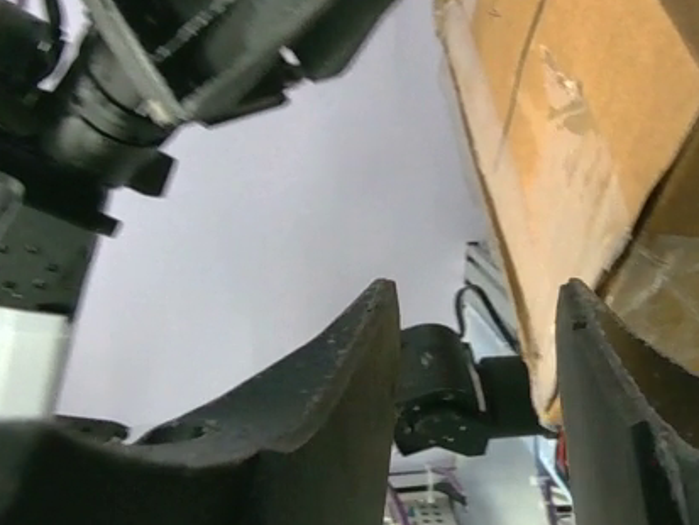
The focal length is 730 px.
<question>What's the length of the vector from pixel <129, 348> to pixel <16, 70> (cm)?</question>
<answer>roughly 53.4 centimeters</answer>
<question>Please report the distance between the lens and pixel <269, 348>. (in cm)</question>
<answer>roughly 86.2 centimeters</answer>
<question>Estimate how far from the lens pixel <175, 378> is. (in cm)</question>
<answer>roughly 85.9 centimeters</answer>
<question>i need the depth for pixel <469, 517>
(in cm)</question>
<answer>roughly 85.8 centimeters</answer>
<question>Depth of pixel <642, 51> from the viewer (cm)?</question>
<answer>roughly 13.4 centimeters</answer>
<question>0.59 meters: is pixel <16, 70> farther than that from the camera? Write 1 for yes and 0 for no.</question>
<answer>0</answer>
